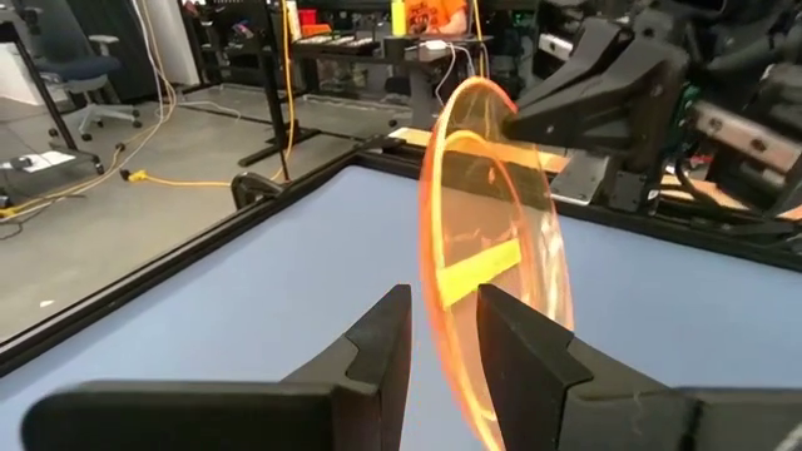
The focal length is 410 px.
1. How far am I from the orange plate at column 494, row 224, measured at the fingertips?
Close to 8.5 centimeters.
